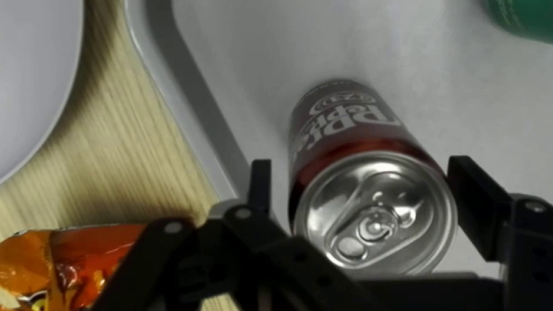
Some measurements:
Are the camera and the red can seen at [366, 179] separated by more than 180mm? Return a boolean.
False

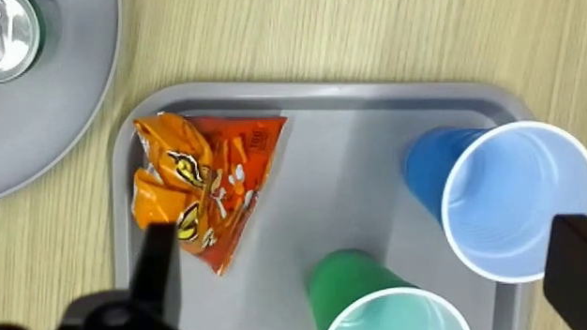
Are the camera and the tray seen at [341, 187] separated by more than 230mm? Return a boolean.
True

